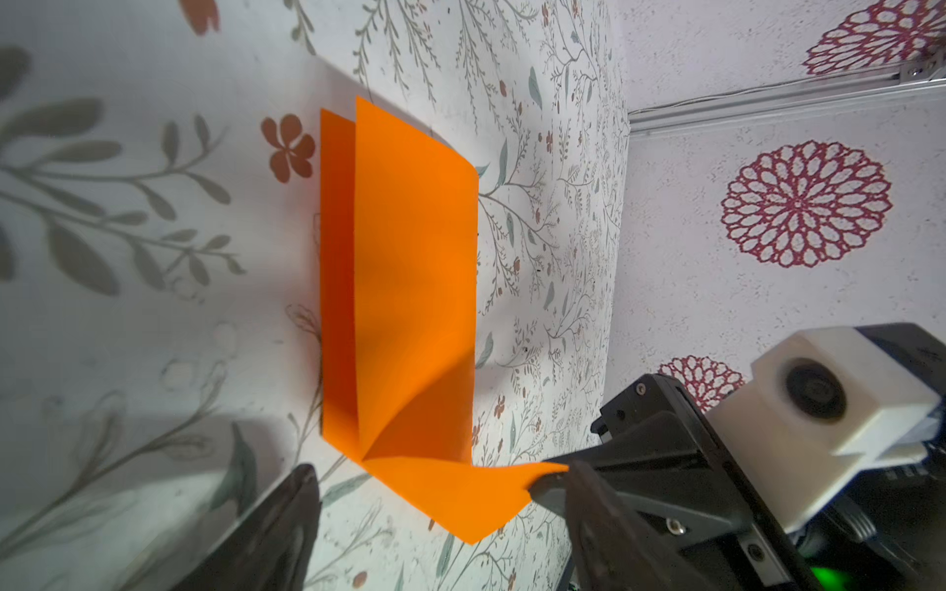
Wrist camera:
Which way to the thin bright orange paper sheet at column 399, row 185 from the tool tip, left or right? Easy: left.
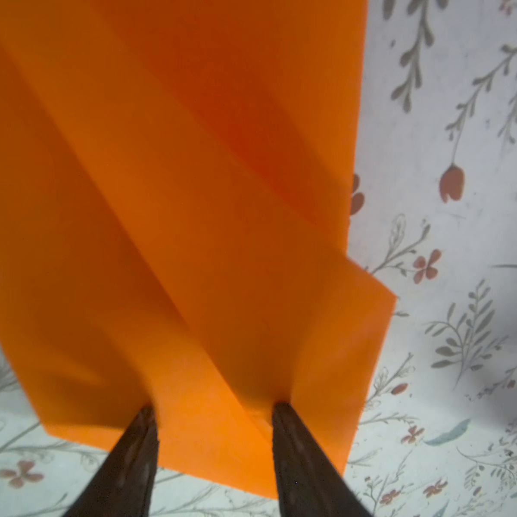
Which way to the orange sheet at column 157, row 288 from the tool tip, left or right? Easy: left.
